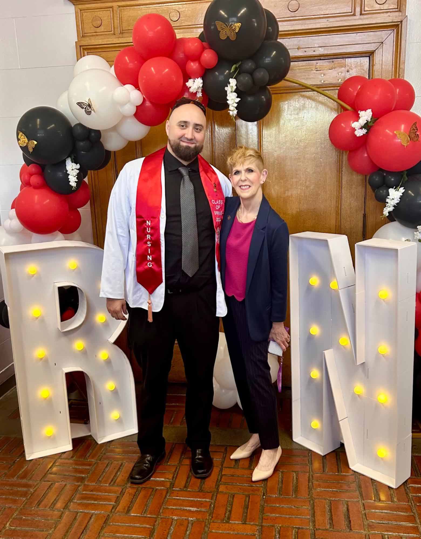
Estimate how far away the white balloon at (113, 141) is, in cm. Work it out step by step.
Edges: (101, 140), (127, 140)
Actual size ≈ 15.1 cm
Size in the image = 127 - 101 = 26 px
Focal length ≈ 470 px
Depth = focal length · actual size / size in the image = 470 · 15.1 / 26 = 273.0 cm
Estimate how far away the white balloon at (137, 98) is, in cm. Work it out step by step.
Edges: (135, 89), (135, 106)
Actual size ≈ 9.1 cm
Size in the image = 106 - 89 = 17 px
Depth = focal length · actual size / size in the image = 470 · 9.1 / 17 = 251.6 cm
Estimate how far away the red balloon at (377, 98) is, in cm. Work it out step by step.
Edges: (354, 98), (395, 98)
Actual size ≈ 21.6 cm
Size in the image = 395 - 354 = 41 px
Depth = focal length · actual size / size in the image = 470 · 21.6 / 41 = 247.6 cm
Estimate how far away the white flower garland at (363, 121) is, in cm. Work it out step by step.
Edges: (370, 109), (355, 135)
Actual size ≈ 16.2 cm
Size in the image = √((370 - 355)² + (135 - 109)²) = 30 px
Depth = focal length · actual size / size in the image = 470 · 16.2 / 30 = 253.8 cm
